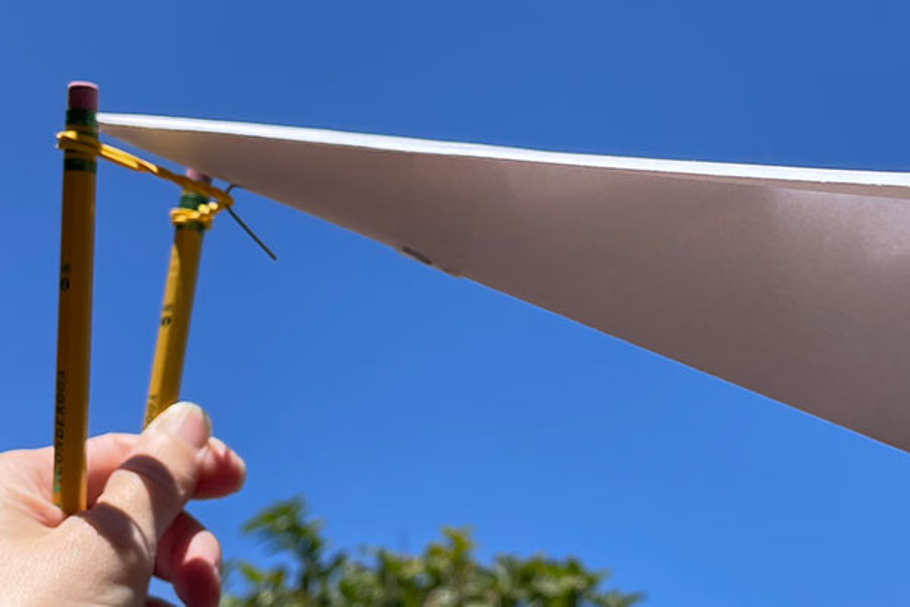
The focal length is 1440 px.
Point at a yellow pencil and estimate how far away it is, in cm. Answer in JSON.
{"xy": [75, 307], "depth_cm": 34.2}
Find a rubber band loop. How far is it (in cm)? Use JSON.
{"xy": [150, 169], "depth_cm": 36.6}
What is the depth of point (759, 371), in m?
0.41
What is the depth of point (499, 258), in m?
0.40
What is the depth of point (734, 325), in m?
0.40
